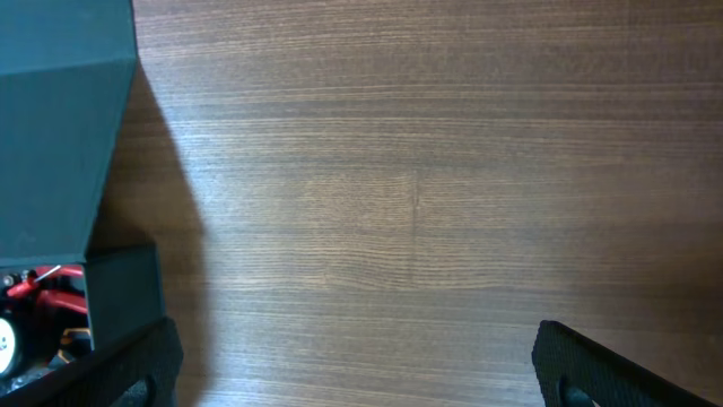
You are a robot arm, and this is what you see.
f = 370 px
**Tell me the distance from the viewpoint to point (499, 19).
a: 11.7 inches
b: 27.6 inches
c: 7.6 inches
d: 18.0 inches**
a

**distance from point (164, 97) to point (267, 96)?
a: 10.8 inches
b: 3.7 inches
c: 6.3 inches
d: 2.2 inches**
b

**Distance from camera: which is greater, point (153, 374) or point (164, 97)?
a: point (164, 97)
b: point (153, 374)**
a

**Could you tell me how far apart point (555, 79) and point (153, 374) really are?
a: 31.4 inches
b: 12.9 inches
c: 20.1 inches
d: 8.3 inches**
b

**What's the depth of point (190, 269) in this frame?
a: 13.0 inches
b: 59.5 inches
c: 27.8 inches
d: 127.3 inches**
a

